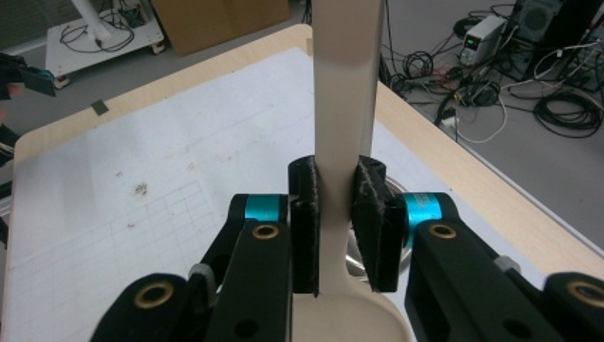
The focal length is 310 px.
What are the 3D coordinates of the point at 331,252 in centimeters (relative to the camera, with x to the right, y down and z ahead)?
(1.1, 3.1, 11.7)

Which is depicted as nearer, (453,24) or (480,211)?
(480,211)

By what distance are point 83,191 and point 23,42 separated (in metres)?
2.55

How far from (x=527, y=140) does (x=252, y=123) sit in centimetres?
119.0

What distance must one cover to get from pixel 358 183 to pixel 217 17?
6.518 ft

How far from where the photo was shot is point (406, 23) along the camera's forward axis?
179.5 centimetres

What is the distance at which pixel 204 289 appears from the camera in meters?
0.06

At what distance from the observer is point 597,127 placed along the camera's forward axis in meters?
1.18

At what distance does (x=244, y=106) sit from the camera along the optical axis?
503mm

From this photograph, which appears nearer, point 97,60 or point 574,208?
point 574,208

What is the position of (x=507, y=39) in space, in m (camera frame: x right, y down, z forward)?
(0.886, -0.566, 1.321)

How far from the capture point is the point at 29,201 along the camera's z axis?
17.16 inches

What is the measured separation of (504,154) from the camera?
1164 mm

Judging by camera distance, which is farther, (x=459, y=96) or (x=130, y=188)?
(x=459, y=96)

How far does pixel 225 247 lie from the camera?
0.07m

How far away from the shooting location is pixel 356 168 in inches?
3.93

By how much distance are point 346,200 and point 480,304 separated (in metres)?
0.06

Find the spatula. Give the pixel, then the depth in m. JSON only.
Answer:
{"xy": [345, 91], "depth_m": 0.086}
